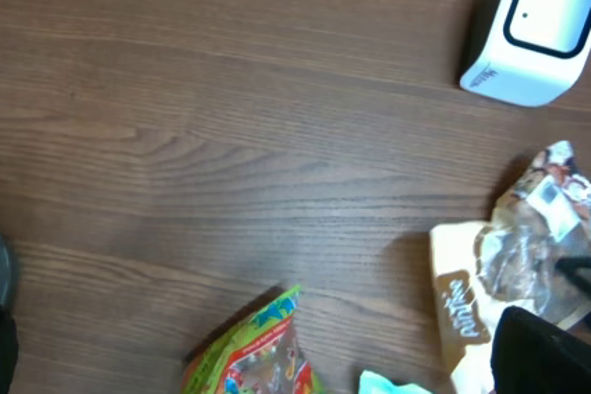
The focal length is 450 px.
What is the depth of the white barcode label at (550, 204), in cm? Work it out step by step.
True span ~ 4.5 cm
Opposite edges: (538, 187), (569, 230)
Span in pixels = sqrt((569 - 538)**2 + (230 - 187)**2) = 53 px
Depth = focal length * true span / span in pixels = 450 * 4.5 / 53 = 38.2 cm
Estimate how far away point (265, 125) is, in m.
0.446
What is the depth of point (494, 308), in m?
0.374
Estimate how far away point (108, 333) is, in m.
0.405
